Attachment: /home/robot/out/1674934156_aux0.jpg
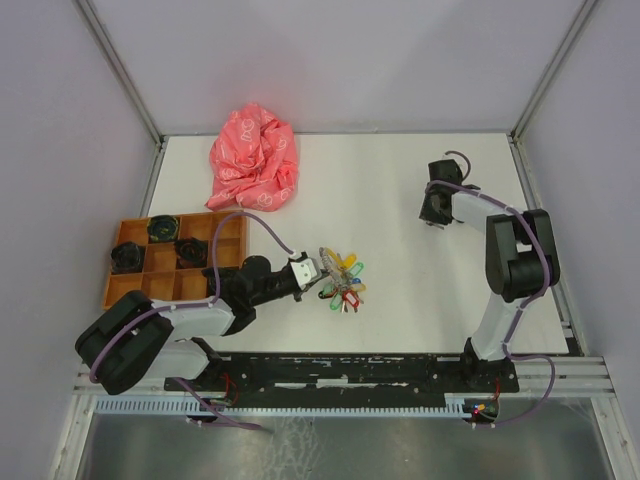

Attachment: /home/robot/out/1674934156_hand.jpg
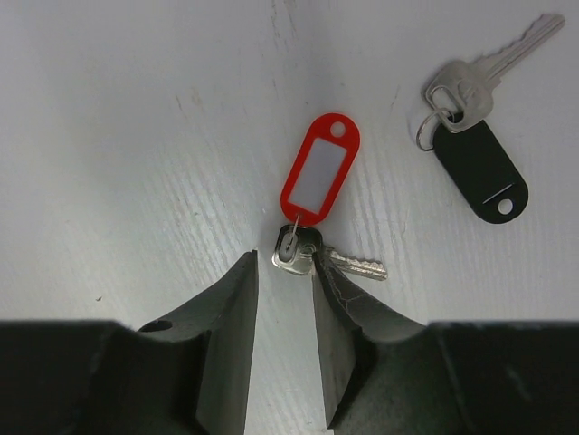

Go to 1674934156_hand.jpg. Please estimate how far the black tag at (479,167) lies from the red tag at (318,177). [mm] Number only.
65
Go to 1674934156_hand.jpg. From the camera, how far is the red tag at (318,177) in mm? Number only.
151
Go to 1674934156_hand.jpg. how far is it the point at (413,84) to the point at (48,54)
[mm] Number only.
147
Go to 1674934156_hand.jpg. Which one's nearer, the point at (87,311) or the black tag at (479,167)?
black tag at (479,167)
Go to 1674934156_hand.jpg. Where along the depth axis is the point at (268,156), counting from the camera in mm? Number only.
149
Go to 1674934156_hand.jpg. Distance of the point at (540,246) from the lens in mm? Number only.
154
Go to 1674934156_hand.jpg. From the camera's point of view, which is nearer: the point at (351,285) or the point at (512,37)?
point at (351,285)
